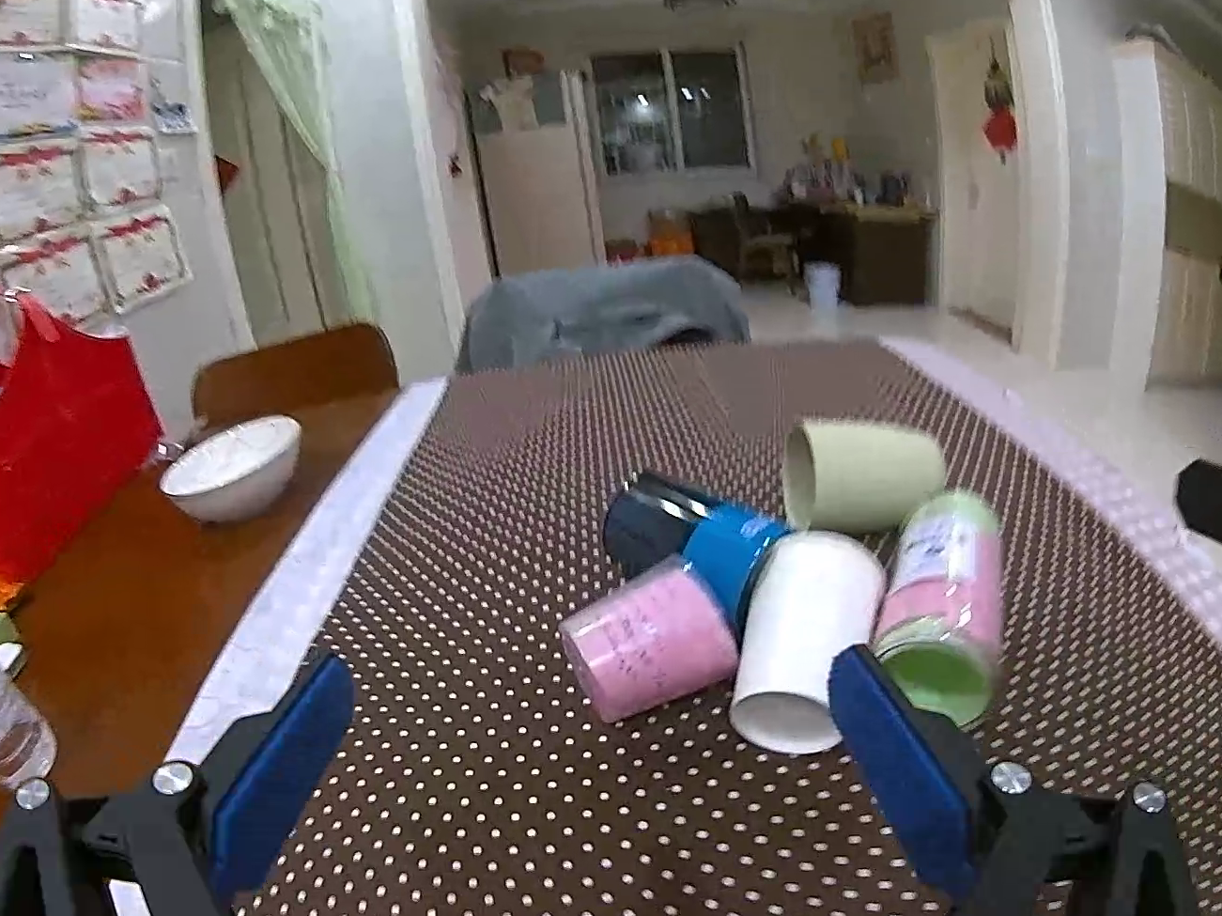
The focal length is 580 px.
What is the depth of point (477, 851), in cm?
21.7
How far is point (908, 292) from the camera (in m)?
3.45
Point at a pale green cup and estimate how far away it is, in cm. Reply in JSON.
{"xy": [866, 473], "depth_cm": 33.2}
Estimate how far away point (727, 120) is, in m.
4.15
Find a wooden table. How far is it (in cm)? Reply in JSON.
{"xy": [115, 614], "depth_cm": 38.7}
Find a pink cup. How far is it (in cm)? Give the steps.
Location: (650, 647)
Edge pixels: (626, 584), (669, 701)
Size in the image = sqrt((669 - 626)^2 + (701 - 584)^2) = 125 px
True size: about 5.9 cm
Distance = focal length * true size / size in the image = 580 * 5.9 / 125 = 27.4 cm
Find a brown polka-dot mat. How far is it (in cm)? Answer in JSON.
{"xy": [547, 877], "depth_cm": 20.3}
